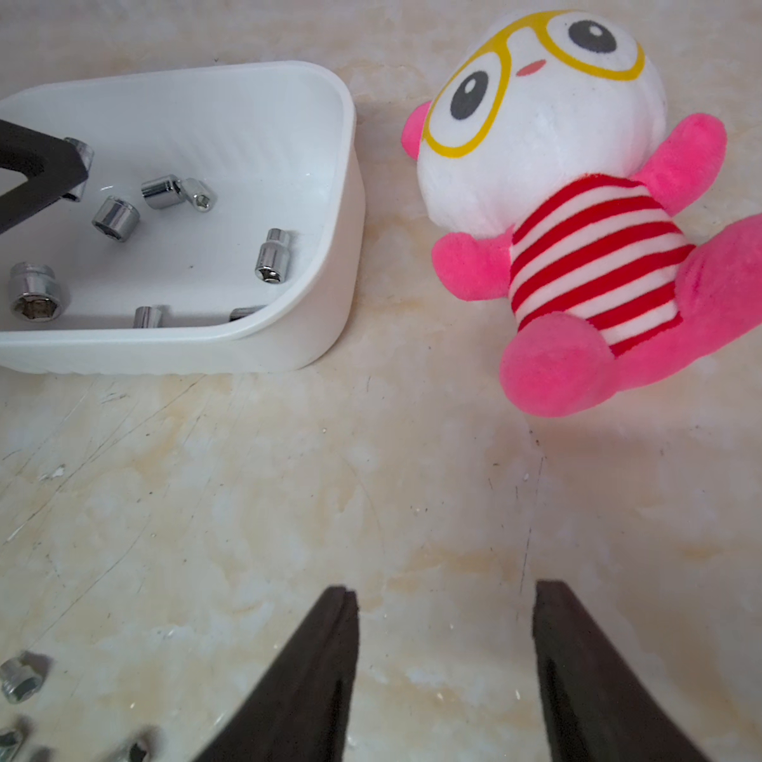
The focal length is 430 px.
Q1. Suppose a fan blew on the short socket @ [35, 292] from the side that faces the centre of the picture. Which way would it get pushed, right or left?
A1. left

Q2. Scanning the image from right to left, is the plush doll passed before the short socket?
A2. yes

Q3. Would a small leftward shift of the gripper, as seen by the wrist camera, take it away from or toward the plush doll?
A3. away from

